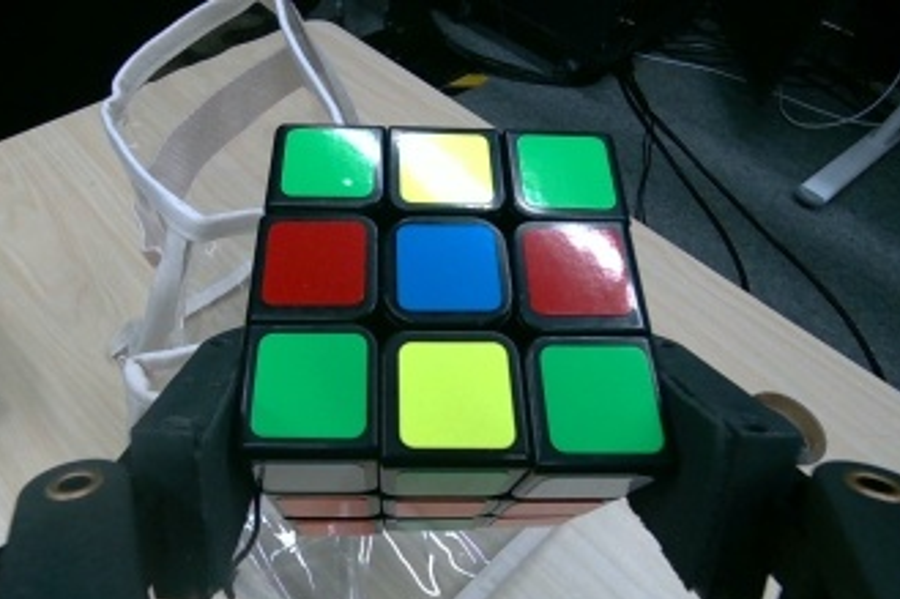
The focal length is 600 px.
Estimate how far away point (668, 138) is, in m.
1.514
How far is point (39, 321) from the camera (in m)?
0.377
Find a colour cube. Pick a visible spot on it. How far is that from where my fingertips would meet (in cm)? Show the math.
Where the fingertips would meet: pixel (431, 362), depth ≈ 11.2 cm
Colour cube: pixel (452, 408), depth ≈ 7.3 cm
Ahead = object depth - fingertip depth = 7.3 - 11.2 = -3.9 cm
Right of the fingertips ≈ 0.0 cm
Down from the fingertips ≈ 0.3 cm
Straight-line distance = sqrt(ahead^2 + right^2 + down^2) = sqrt((-3.9)^2 + 0.0^2 + 0.3^2) = 3.9 cm
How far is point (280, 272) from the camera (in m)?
0.083
